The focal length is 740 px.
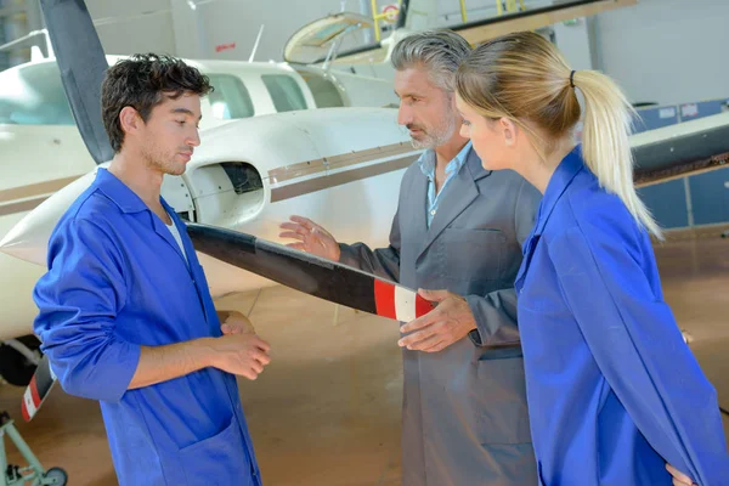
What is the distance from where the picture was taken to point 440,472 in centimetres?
215

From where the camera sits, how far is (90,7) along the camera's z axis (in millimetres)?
16594

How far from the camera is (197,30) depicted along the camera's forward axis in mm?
16812

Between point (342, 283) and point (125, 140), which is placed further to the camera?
point (342, 283)

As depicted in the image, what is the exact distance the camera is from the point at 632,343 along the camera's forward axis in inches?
51.6

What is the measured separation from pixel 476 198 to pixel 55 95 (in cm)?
370

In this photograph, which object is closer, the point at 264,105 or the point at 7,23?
the point at 264,105

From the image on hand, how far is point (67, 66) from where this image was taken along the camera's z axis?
3830mm

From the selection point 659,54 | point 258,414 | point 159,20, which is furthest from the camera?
point 159,20

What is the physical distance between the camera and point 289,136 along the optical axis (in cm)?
372

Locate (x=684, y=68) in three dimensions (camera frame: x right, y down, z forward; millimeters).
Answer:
(5689, -3098, 13211)

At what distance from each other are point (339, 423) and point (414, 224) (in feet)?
10.3

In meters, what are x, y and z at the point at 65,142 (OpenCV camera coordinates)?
(-1.83, -0.61, 4.54)

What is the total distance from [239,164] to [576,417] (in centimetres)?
255

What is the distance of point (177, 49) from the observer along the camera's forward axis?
1738 centimetres

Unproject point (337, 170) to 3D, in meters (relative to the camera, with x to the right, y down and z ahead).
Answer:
(-0.14, -0.37, 3.83)

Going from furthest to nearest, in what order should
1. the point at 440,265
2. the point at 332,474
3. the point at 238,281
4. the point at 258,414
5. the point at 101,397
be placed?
1. the point at 258,414
2. the point at 332,474
3. the point at 238,281
4. the point at 440,265
5. the point at 101,397

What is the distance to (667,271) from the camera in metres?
9.31

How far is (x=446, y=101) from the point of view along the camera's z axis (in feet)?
7.38

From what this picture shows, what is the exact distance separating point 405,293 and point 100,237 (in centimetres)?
84

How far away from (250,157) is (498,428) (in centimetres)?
190

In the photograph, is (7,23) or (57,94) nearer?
(57,94)

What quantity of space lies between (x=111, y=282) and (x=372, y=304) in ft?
2.68
